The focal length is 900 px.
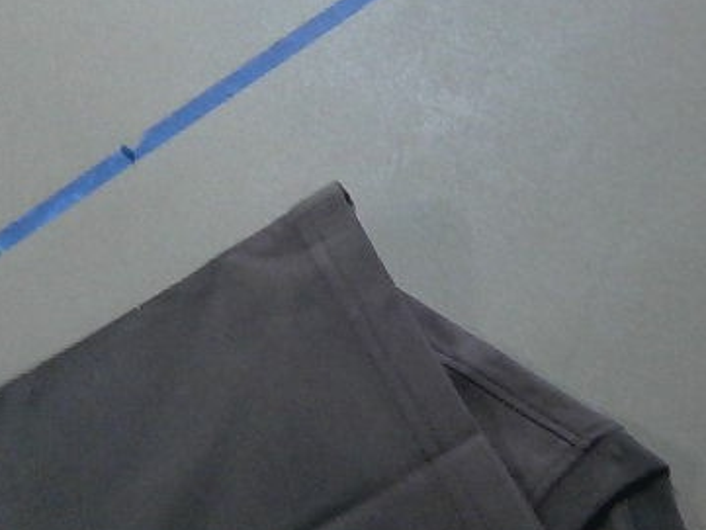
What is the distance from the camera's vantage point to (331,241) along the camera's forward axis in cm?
34.8

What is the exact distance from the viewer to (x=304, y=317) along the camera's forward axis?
13.33 inches

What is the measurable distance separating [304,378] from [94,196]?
124 mm

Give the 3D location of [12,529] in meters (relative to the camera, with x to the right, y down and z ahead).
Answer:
(-0.123, 0.096, 0.336)

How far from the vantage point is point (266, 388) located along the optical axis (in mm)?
332

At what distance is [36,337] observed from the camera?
1.196 ft

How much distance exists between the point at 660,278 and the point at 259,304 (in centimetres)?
14.8

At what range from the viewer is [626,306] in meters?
0.31

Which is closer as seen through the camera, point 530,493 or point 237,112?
point 530,493

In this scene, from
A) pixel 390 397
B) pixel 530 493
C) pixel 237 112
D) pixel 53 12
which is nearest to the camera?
pixel 530 493

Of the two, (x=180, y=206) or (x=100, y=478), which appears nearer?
(x=100, y=478)

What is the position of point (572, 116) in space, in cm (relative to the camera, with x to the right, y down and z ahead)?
(8.4, -5.7, 34.4)

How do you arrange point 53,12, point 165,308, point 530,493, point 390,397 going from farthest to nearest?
1. point 53,12
2. point 165,308
3. point 390,397
4. point 530,493

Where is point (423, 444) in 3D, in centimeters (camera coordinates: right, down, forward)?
(2.4, 6.2, 30.9)

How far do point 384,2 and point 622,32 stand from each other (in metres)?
0.10

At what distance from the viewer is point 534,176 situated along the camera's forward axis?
0.34 m

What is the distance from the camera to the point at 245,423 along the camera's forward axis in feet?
1.08

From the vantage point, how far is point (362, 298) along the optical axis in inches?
13.19

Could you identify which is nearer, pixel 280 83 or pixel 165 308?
pixel 165 308

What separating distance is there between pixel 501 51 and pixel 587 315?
0.380 feet

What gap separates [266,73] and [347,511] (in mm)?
184

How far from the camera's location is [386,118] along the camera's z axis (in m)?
0.36

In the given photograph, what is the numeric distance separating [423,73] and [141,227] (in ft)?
0.42
